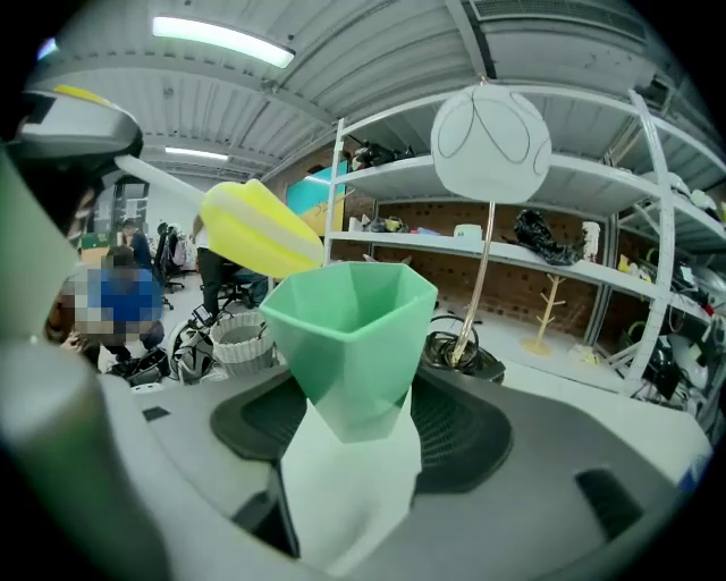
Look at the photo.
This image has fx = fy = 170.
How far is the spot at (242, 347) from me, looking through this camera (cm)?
79.8 cm
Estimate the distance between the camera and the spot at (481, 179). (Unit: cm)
12.8 cm
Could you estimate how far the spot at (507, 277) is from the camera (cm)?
106.0 cm
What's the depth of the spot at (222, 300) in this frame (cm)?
223.6 cm
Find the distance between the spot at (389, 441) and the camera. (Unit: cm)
12.9 cm
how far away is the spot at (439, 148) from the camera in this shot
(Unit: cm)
13.8 cm
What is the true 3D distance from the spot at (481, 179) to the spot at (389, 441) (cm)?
26.5 cm
